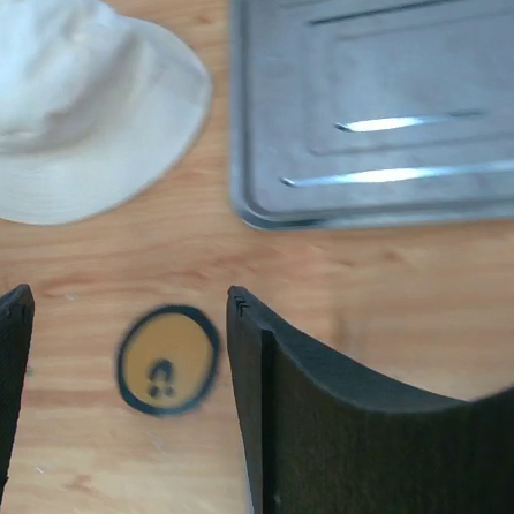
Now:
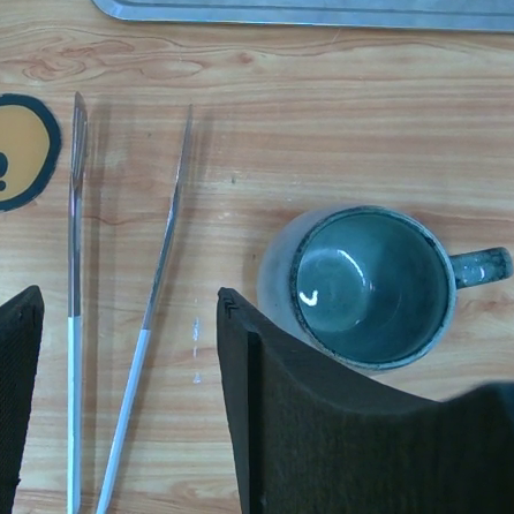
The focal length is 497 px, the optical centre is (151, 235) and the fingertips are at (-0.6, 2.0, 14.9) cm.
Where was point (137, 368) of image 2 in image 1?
out of view
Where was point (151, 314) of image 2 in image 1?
out of view
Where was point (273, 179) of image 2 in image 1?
[438, 374]
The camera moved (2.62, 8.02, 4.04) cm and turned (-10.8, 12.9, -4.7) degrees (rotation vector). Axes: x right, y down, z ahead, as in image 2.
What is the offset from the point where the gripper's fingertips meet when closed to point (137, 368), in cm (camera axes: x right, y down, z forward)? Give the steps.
Match in image 1: out of view, so can't triangulate
Depth by eye: about 31.4 cm
Right of the camera = (x - centre x) * depth / focal length = (137 - 151) * 31.4 / 497 = -0.9 cm
Down from the camera = (y - centre y) * depth / focal length = (368 - 235) * 31.4 / 497 = 8.4 cm
Offset = (right, down, depth) - fingertips = (-0.9, 8.4, 31.4) - (-0.6, 2.0, 14.9) = (-0.3, 6.4, 16.5) cm
Between the fingers? no
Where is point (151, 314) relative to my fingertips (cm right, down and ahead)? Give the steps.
Match in image 1: out of view, so can't triangulate
Depth by eye: about 32.3 cm
Right of the camera = (x - centre x) * depth / focal length = (151 - 151) * 32.3 / 497 = 0.0 cm
Down from the camera = (y - centre y) * depth / focal length = (314 - 235) * 32.3 / 497 = 5.1 cm
Offset = (right, down, depth) - fingertips = (0.0, 5.1, 32.3) - (-0.6, 2.0, 14.9) = (0.6, 3.1, 17.4) cm
Between the fingers? no
